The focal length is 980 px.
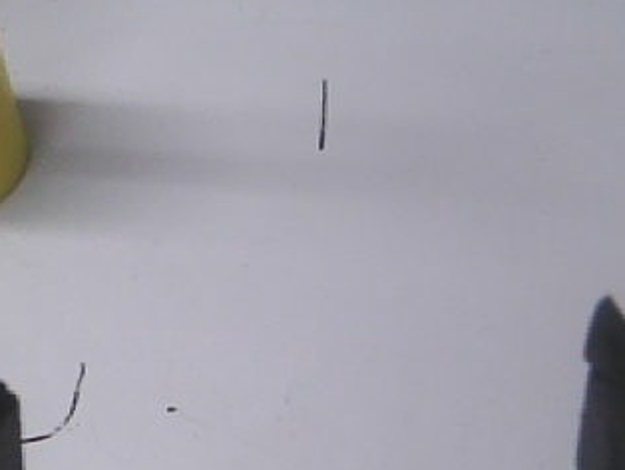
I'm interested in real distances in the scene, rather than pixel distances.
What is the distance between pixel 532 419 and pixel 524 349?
27mm

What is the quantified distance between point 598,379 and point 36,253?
0.304 m

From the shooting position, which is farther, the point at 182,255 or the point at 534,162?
the point at 534,162

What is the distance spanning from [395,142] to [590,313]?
4.14 inches

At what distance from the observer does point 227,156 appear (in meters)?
0.411

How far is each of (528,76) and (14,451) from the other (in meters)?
0.368

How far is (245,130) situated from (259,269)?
2.64 inches

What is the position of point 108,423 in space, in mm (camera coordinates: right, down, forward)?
(-72, 66, 352)

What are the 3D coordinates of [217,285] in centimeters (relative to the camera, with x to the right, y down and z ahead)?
(-3.7, 2.0, 38.2)

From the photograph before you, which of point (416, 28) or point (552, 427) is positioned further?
point (416, 28)

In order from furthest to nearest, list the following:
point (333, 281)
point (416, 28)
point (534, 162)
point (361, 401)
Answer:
point (416, 28) → point (534, 162) → point (333, 281) → point (361, 401)

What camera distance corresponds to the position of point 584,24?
46.3 centimetres

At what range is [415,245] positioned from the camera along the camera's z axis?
1.305 ft

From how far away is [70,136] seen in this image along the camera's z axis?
409 millimetres

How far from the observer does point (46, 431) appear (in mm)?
349

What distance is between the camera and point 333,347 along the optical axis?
1.224ft

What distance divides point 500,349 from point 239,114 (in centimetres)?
14.6

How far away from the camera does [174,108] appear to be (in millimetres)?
421

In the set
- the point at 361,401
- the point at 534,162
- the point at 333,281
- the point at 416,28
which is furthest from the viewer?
the point at 416,28

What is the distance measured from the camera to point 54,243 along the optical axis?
15.10 inches

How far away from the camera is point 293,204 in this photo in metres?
0.403

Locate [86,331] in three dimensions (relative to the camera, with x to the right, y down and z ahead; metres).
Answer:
(-0.084, 0.036, 0.368)
